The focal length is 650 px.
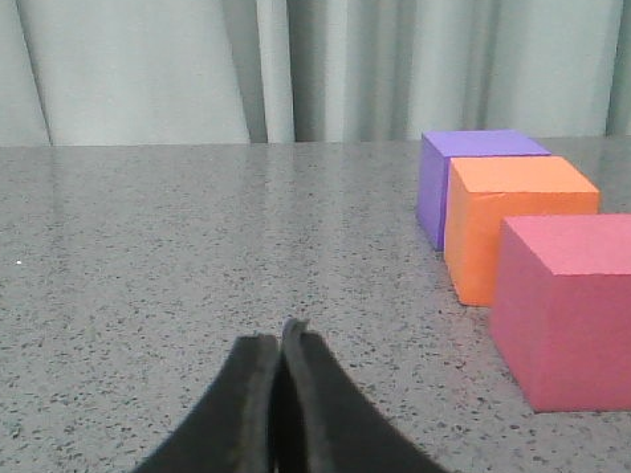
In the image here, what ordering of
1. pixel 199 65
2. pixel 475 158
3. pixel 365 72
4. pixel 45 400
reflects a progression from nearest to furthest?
pixel 45 400
pixel 475 158
pixel 199 65
pixel 365 72

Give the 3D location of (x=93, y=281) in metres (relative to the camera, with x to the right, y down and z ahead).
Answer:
(-0.123, 0.025, 0.356)

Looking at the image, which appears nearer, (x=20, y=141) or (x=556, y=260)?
(x=556, y=260)

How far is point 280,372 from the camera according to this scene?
0.109 m

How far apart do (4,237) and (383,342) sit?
0.864ft

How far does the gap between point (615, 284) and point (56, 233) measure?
0.330 metres

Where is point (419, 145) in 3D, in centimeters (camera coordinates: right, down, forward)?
(9.9, -8.7, 62.4)

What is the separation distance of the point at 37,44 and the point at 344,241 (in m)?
0.389

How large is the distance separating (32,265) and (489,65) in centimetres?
49.5

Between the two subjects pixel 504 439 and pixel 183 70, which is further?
pixel 183 70

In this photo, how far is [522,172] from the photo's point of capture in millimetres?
338

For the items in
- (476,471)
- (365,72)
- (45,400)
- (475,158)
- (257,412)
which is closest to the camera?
(257,412)

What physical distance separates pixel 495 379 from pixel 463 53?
1.439ft

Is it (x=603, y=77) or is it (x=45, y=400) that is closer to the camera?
(x=45, y=400)

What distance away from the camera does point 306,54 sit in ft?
2.118

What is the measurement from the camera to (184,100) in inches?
24.41

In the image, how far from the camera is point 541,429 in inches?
9.67

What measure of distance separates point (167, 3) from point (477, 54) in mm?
309

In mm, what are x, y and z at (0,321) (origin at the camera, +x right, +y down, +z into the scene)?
(-155, 42, 315)

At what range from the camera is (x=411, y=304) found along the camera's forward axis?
334 mm

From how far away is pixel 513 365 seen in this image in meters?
0.275

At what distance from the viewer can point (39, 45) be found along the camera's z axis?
0.604 metres

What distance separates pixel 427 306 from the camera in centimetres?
33.1
